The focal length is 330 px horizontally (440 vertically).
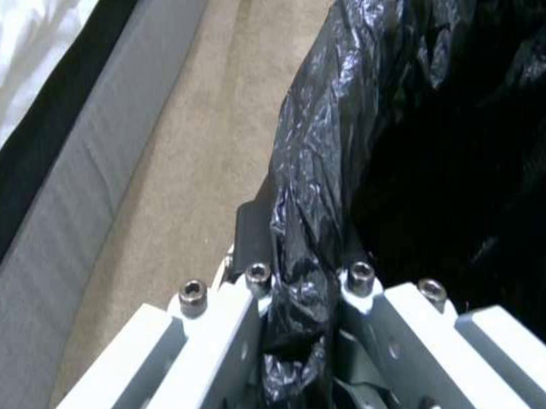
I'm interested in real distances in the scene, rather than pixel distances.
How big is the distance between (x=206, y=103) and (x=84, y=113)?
1.103 feet

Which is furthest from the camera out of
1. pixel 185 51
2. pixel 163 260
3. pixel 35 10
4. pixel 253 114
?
pixel 185 51

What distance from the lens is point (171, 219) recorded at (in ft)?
2.134

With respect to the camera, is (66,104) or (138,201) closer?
(66,104)

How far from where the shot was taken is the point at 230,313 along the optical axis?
0.084 m

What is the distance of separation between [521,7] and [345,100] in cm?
11.2

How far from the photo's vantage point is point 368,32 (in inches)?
4.75

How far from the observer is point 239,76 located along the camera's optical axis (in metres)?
0.883

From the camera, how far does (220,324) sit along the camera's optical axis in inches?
3.20

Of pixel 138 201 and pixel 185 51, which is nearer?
pixel 138 201

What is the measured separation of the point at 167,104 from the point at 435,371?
86.7cm

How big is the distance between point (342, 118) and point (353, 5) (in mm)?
41

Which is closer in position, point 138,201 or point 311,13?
point 138,201

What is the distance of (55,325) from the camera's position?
0.495 m

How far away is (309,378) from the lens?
0.293 ft

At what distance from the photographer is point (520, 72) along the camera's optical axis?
0.171 m

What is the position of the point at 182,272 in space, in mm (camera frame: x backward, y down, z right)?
(-585, 92, -163)

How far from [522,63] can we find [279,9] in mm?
982

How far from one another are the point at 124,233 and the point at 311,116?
61.4cm

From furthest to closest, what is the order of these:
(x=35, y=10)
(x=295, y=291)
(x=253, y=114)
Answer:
(x=253, y=114), (x=35, y=10), (x=295, y=291)

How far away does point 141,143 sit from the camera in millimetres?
735

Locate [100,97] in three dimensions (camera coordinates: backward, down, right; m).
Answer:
(-0.592, -0.150, -0.320)

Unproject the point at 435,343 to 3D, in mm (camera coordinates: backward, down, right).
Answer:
(-74, 23, 36)
